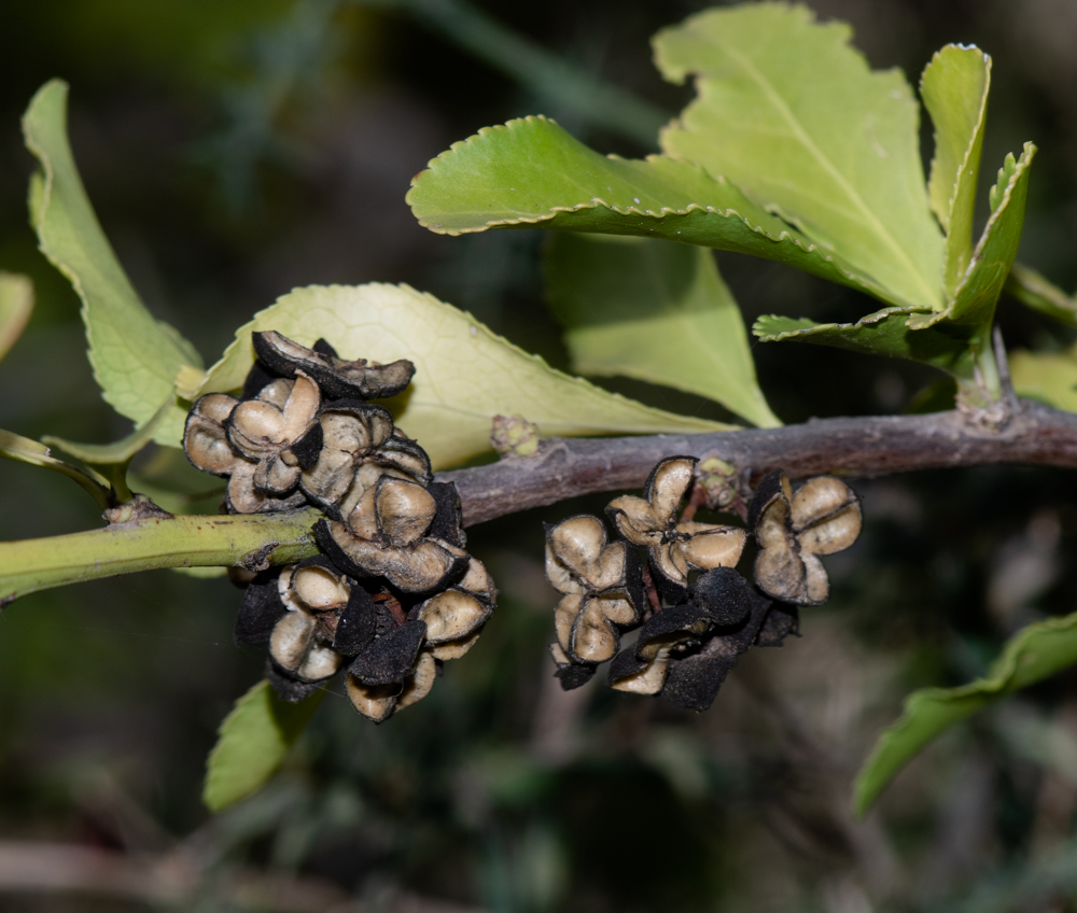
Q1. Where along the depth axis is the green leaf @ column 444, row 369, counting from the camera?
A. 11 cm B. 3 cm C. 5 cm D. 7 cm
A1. A.

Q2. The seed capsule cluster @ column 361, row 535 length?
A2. 3 cm

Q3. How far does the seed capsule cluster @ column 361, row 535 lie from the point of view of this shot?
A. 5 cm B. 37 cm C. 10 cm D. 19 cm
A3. C.

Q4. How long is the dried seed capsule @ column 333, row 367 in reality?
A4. 1 cm

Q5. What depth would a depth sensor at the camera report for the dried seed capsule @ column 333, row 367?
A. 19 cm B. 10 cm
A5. B.

